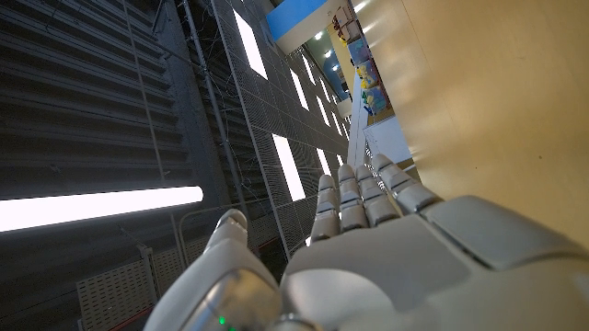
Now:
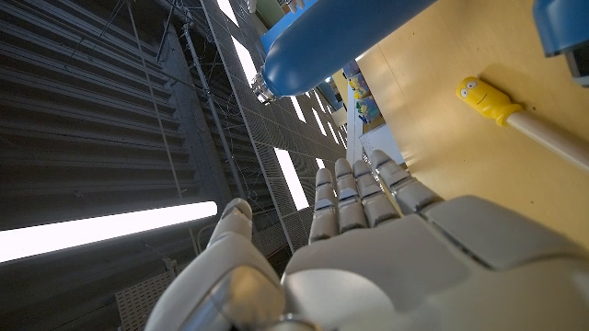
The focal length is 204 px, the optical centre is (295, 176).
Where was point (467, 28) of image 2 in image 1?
out of view
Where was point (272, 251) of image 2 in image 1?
[264, 242]
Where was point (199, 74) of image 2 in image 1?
[196, 49]
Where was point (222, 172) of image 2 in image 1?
[216, 156]
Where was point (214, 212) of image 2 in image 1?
[200, 198]
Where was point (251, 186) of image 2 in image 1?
[246, 172]
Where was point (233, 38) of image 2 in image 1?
[235, 12]
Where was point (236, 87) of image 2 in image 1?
[234, 66]
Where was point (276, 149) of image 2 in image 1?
[274, 135]
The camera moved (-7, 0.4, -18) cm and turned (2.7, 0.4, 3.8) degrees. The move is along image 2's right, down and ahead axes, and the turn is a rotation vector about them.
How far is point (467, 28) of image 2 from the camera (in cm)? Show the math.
Same point in image 1: out of view, so can't triangulate
Depth by eye ≈ 22.9 cm
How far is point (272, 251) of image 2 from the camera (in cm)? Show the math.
Same point in image 1: (264, 242)
Lens distortion: small
Corrected for the turn = (264, 242) rotated by (-2.7, -0.4, -3.8) degrees = (267, 255)
Disparity in x = 267 − 272 = -5 px, too small to triangulate
Depth by eye ≈ 312.1 cm
